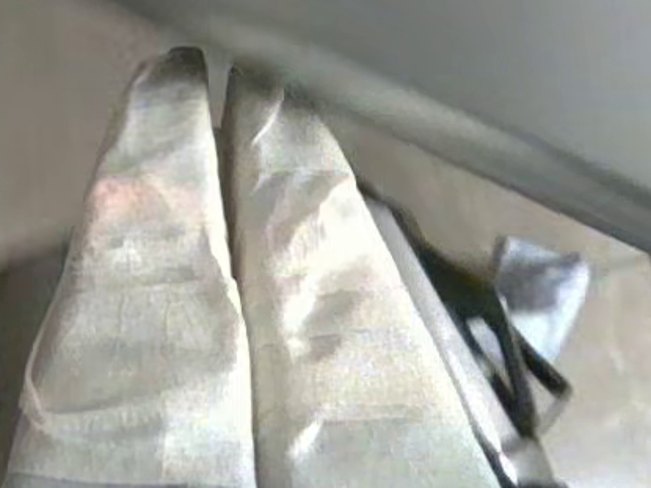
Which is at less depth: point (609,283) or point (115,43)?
point (115,43)
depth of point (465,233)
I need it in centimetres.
118.2
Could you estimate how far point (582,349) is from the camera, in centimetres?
122.0
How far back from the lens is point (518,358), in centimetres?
110.1
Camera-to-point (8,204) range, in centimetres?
38.2
